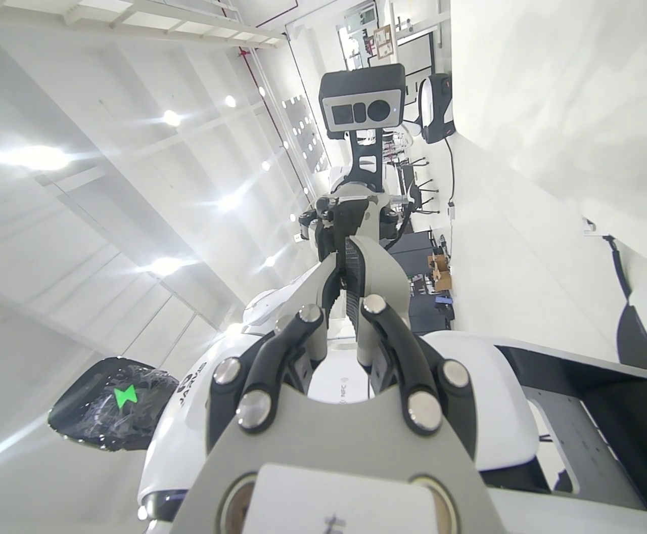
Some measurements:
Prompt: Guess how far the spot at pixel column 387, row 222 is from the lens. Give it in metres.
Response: 0.186 metres

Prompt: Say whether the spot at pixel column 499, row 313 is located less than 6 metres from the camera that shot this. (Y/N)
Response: Y

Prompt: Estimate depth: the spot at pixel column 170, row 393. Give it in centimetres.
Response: 52.8 centimetres

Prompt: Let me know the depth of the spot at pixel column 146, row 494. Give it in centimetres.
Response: 32.8 centimetres

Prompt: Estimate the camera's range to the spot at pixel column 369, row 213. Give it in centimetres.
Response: 15.3 centimetres

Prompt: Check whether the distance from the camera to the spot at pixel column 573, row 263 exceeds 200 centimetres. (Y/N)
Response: N

